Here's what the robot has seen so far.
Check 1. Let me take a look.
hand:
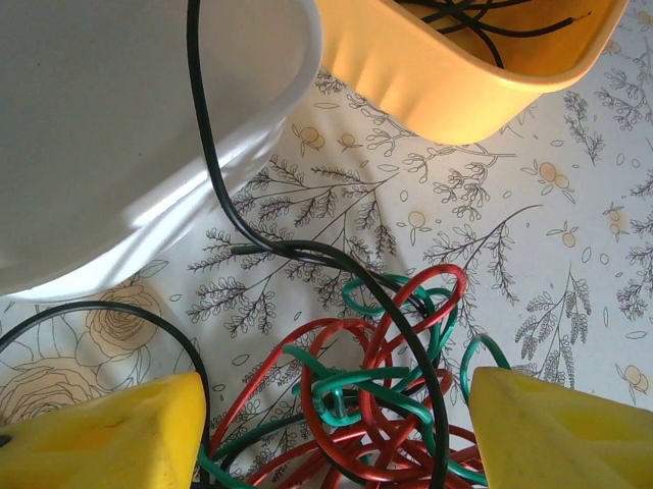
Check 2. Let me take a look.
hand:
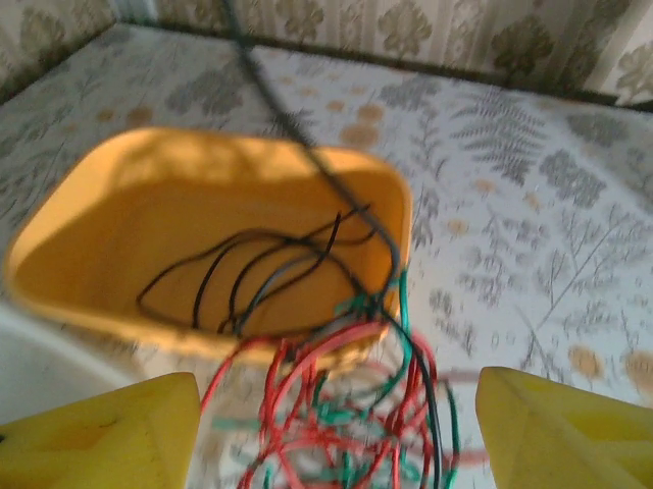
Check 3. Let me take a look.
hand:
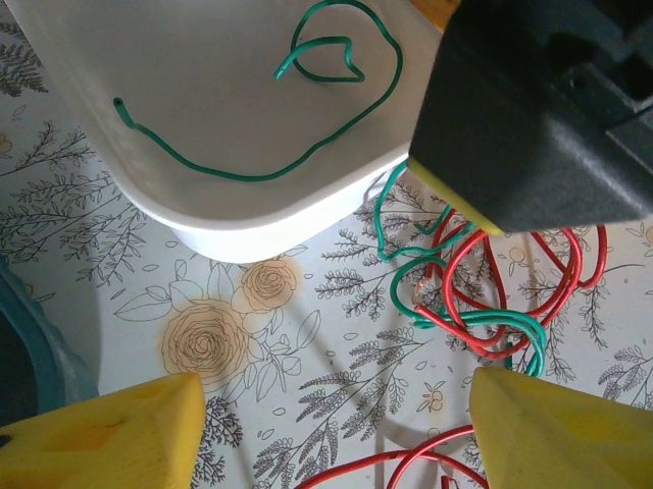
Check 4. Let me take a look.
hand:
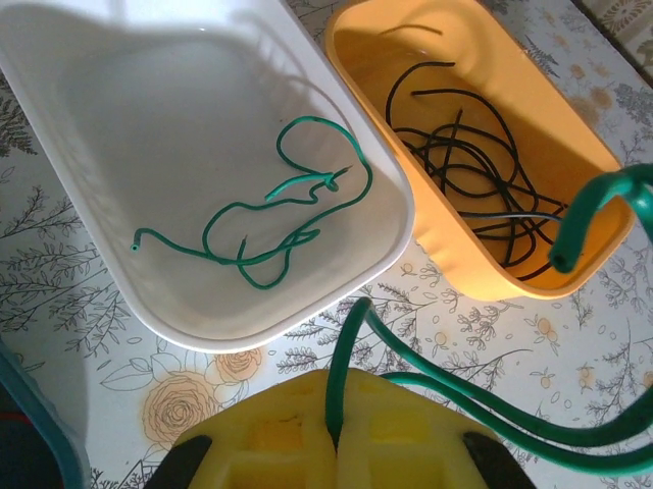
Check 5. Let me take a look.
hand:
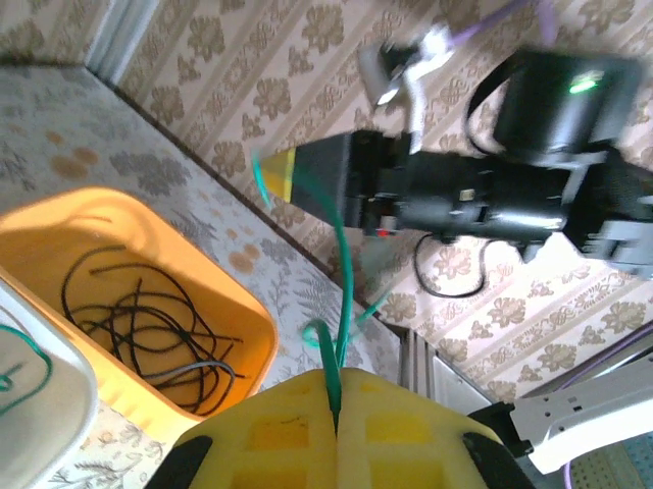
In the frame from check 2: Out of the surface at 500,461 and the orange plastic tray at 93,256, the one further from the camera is the orange plastic tray at 93,256.
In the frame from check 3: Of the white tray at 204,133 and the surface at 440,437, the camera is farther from the white tray at 204,133.
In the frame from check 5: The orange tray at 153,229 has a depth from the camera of 41.5 cm.
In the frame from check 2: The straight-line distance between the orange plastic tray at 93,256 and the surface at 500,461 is 30.6 cm.
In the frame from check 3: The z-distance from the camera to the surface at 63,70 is 16.0 cm.
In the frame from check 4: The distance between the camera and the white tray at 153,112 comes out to 27.1 cm.
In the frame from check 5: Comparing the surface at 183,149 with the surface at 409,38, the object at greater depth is the surface at 183,149.
